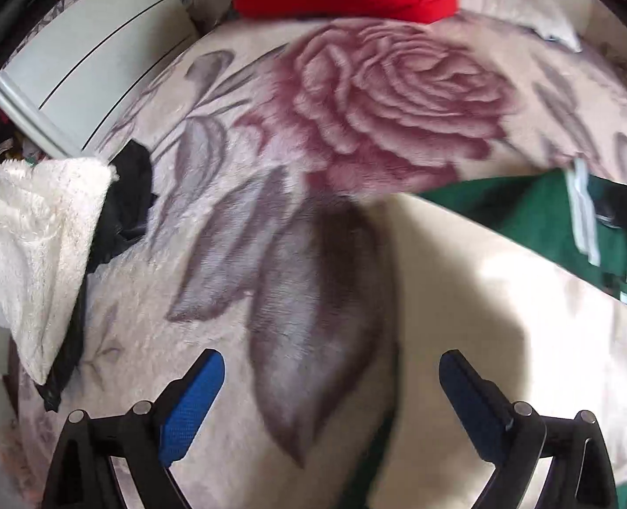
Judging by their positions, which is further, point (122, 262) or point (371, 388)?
point (122, 262)

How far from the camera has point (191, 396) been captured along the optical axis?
0.257ft

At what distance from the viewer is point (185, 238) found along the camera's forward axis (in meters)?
0.269

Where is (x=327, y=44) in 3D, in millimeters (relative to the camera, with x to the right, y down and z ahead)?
(18, -389, 386)

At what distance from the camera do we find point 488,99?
0.282 meters

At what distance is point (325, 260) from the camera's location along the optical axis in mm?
226

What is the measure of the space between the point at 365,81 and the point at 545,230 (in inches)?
11.78

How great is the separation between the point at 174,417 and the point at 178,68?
71.5cm

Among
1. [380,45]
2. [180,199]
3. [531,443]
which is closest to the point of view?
[531,443]

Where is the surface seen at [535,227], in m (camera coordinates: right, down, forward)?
(0.188, -0.027, 0.171)

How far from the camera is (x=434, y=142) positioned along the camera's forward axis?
0.260m

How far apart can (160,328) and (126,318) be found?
62 mm

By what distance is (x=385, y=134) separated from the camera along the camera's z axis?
0.896 ft

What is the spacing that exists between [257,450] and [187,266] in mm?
187

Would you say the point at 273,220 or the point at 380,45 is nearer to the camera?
the point at 273,220

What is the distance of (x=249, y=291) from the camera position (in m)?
0.229

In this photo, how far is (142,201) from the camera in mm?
295
